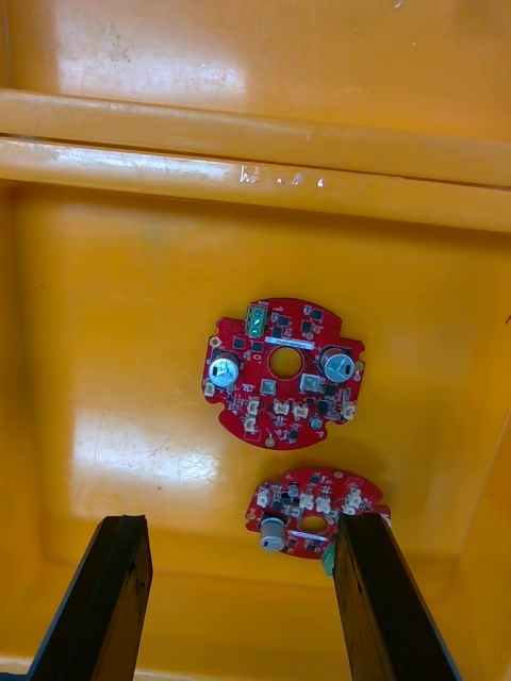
(1) In this picture, how far from the camera is the spot at pixel (338, 305) (cm)? Round it.
Solution: 24cm
(2) Depth order question: does the spot at pixel (52, 572) come after the spot at pixel (224, 127) going away from the camera?
Solution: yes
(3) Give me the depth of the spot at pixel (229, 507). Measure in cm. Round it.
Solution: 29cm
(4) Find the distance between the spot at pixel (81, 525) and the camera. Measure in cm. Round it.
Solution: 30cm
(5) what depth is the spot at pixel (191, 285) at
Measure in cm. Round it.
Solution: 24cm
(6) Check whether the distance from the camera to the spot at pixel (77, 404) is below 40cm.
Solution: yes
